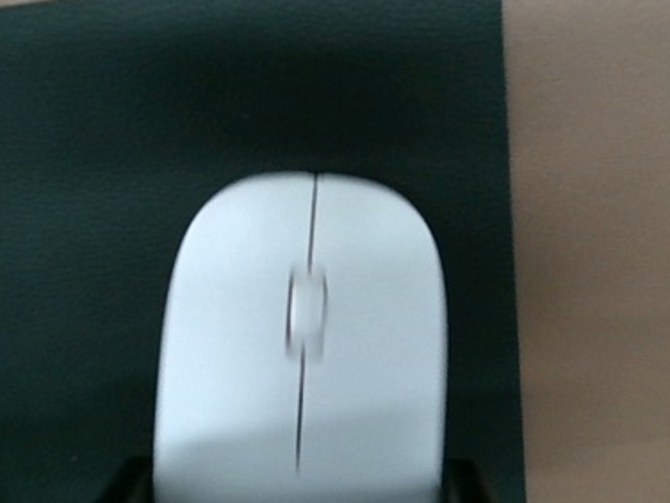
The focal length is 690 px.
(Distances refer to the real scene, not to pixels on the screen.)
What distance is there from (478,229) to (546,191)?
0.061 feet

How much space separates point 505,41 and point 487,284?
5.8 cm

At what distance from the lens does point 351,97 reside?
6.00 inches

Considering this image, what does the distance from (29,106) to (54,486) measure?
102mm

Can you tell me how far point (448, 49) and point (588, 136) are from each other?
0.04 m

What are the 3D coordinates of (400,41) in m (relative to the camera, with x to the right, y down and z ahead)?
(0.014, -0.045, 0.148)

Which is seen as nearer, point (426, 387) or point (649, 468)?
point (426, 387)

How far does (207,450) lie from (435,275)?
0.05m

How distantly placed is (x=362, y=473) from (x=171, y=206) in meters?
0.07

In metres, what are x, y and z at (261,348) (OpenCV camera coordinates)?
(-0.014, 0.018, 0.129)

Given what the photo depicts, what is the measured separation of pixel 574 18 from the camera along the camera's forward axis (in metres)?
0.15

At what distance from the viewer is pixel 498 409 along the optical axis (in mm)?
186

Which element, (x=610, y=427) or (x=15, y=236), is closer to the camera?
(x=15, y=236)

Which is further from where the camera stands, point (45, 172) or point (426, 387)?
point (45, 172)

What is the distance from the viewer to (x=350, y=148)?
157mm

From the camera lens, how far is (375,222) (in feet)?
0.44

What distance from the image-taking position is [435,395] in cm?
13.1

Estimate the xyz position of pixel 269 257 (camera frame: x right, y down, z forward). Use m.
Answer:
(-0.012, 0.001, 0.132)

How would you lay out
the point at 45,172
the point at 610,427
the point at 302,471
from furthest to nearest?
the point at 610,427, the point at 45,172, the point at 302,471

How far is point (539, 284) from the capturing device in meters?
0.17

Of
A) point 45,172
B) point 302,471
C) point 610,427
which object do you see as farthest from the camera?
point 610,427

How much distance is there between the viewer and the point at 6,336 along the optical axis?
171 millimetres

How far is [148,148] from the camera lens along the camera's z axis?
0.509ft
